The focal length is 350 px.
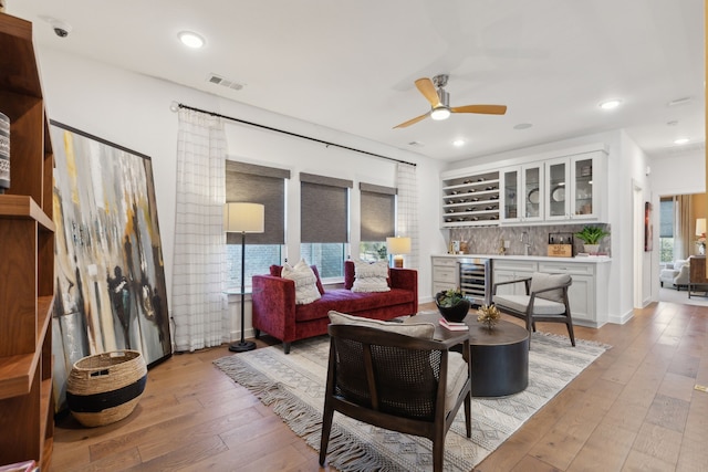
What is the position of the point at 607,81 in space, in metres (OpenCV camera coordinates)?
(2.48, -1.51, 3.39)

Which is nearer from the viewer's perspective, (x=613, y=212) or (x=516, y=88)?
(x=516, y=88)

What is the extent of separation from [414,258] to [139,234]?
411 centimetres

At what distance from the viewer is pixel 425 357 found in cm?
152

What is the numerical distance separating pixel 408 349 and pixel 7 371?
1266 millimetres

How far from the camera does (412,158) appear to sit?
6168mm

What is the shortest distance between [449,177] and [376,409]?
5509 millimetres

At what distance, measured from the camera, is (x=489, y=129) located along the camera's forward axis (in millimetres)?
4906

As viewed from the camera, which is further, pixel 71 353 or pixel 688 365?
pixel 688 365

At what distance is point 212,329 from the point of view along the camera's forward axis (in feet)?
12.1

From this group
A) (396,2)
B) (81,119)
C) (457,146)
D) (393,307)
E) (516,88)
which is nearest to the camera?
(396,2)

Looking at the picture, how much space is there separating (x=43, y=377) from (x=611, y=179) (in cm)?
610

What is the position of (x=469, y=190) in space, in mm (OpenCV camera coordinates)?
(2118, -831, 6352)

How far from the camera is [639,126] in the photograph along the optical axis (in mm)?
4707

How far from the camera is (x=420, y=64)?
10.1ft

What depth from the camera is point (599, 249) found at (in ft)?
16.3

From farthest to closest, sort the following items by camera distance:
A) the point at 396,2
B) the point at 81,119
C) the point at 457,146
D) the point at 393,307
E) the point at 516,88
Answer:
1. the point at 457,146
2. the point at 393,307
3. the point at 516,88
4. the point at 81,119
5. the point at 396,2

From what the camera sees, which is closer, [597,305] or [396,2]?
[396,2]

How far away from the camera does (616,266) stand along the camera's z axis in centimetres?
482

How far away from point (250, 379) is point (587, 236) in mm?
4792

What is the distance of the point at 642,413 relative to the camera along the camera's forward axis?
2.28 m

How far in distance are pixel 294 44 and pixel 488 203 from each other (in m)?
4.34

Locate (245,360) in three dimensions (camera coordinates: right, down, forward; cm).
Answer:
(-103, 118, 326)
